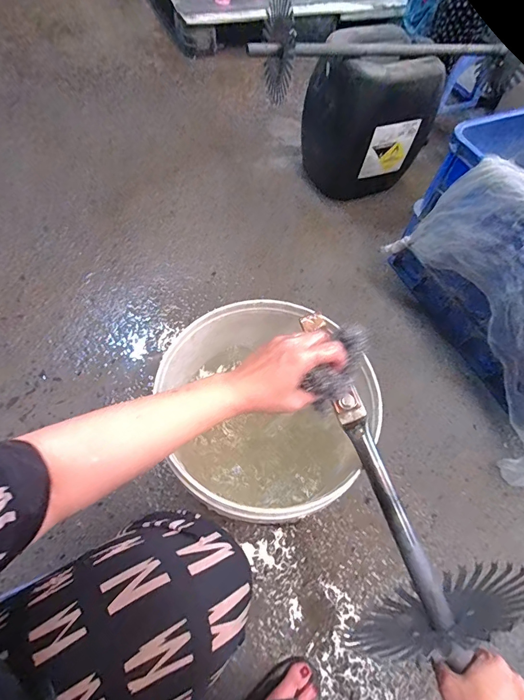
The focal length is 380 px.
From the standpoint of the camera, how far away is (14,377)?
85.6cm

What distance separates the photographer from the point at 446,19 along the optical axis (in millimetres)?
1243

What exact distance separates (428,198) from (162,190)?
0.816 meters

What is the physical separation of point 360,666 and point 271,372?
0.607 m

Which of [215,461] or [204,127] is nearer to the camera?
[215,461]

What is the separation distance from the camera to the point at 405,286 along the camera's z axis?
1078 mm

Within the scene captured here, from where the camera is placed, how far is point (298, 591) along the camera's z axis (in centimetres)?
68.8

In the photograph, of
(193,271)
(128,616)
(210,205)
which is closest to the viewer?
(128,616)

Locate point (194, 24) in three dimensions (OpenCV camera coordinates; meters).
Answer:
(-0.293, -1.421, 1.639)

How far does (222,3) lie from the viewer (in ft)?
5.705

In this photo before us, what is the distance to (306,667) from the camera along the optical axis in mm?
622

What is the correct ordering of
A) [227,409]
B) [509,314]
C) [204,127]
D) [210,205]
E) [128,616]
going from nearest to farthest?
[128,616] → [227,409] → [509,314] → [210,205] → [204,127]

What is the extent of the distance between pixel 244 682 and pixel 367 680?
8.22 inches

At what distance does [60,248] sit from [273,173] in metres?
0.742

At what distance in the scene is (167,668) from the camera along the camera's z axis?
257 mm

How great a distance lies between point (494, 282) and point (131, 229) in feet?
3.188

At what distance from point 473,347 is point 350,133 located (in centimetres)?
70.9

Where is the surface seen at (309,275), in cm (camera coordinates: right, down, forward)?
(13.7, -21.7, 108.9)

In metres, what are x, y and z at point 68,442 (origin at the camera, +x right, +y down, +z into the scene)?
(-0.168, 0.080, 0.327)

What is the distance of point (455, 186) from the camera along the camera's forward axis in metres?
0.810

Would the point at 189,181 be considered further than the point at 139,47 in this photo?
No

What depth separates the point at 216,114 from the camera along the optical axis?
1546 millimetres

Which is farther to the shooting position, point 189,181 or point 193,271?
point 189,181
